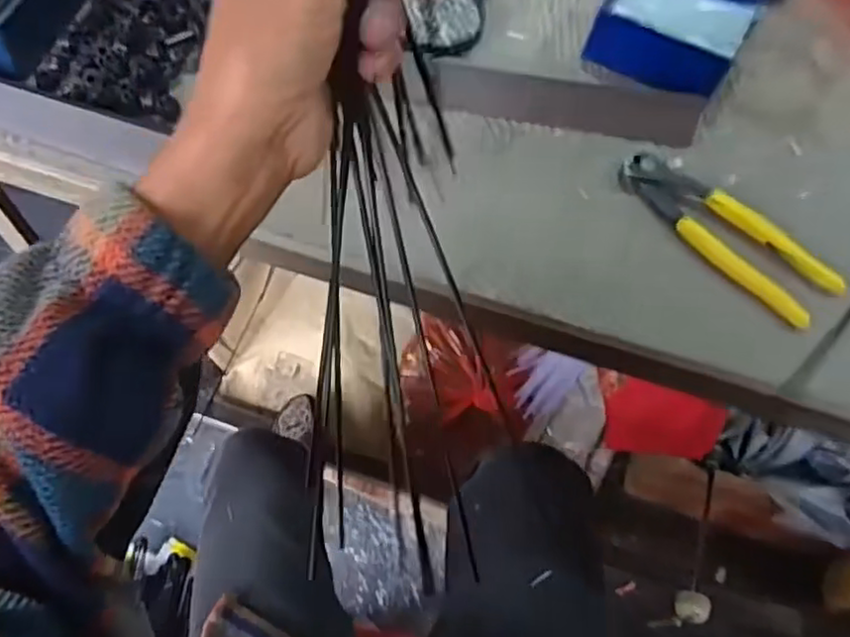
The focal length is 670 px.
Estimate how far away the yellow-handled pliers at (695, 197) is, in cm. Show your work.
Opposite edges: (620, 169), (810, 315)
Real span parallel to the image plane ≈ 16.8 cm
Span in the image = √((810 − 620)² + (315 − 169)²) = 240 px
Distance from the camera = focal length × real span ÷ span in the image = 670 × 16.8 ÷ 240 = 46.9 cm
